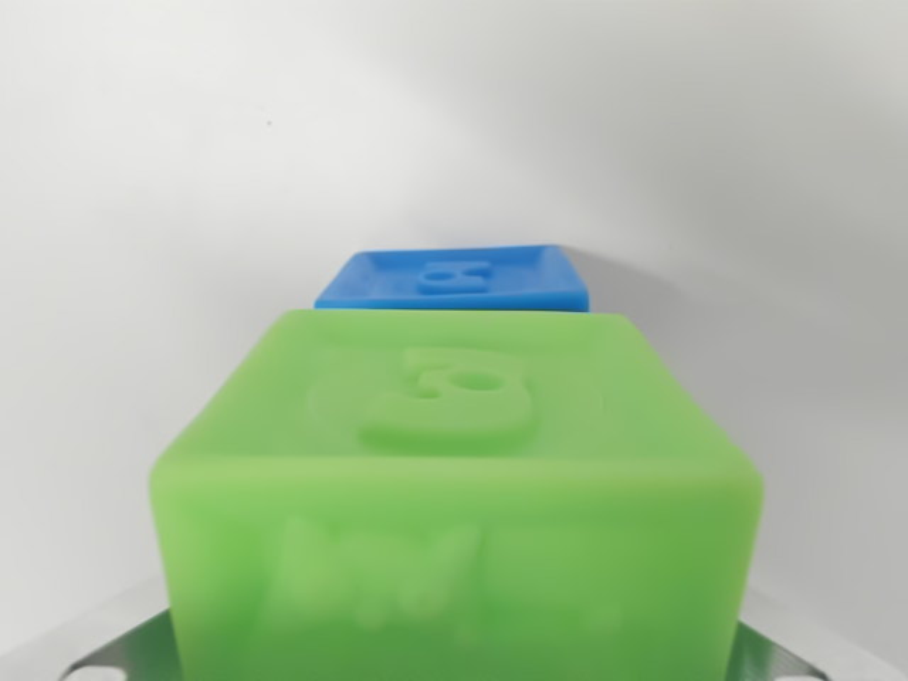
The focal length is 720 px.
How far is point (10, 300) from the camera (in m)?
0.19
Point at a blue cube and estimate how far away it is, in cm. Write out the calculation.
Location: (508, 277)
Endpoints: (338, 275), (581, 279)
Size in pixels = sqrt((581 - 338)**2 + (279 - 275)**2) = 243 px
Actual size ~ 5.5 cm
Distance = focal length * actual size / size in pixels = 720 * 5.5 / 243 = 16.3 cm
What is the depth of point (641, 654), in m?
0.08
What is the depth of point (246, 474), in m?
0.07
